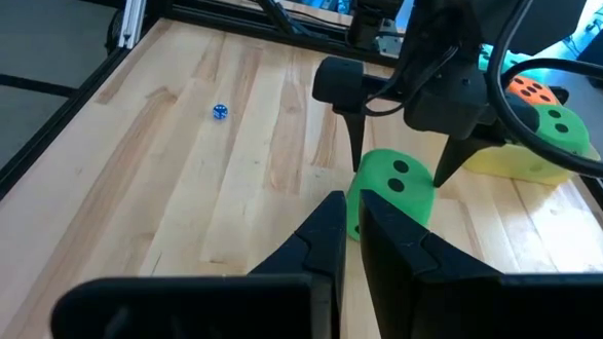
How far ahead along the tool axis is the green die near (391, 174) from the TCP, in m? roughly 0.21 metres
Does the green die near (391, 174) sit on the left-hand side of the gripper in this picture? no
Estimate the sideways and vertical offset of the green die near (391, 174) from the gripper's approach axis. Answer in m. right: 0.05 metres, down: 0.08 metres
